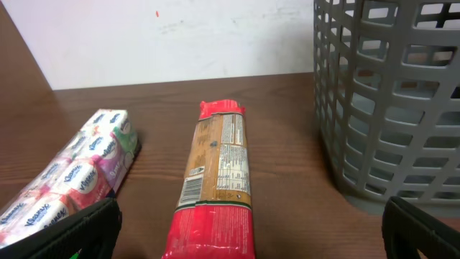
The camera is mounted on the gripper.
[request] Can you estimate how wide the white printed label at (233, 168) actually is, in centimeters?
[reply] About 4.0 centimetres.
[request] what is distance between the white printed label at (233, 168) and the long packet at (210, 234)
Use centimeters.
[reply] About 9.1 centimetres.
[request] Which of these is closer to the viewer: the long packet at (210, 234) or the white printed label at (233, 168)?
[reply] The long packet.
